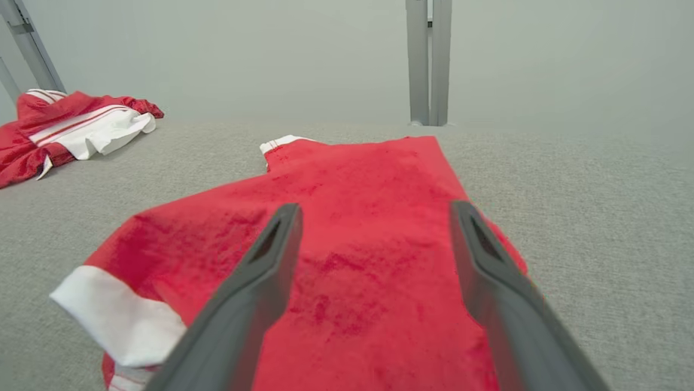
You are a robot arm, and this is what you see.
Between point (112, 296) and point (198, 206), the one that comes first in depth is point (112, 296).
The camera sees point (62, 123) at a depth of 46.9 centimeters.
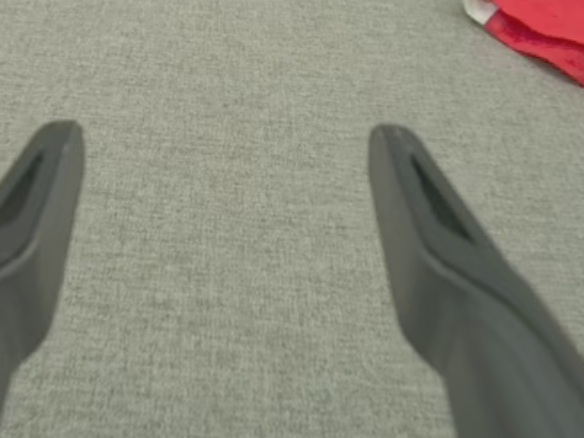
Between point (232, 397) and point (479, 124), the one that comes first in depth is point (232, 397).
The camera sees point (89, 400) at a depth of 17.7 centimeters.
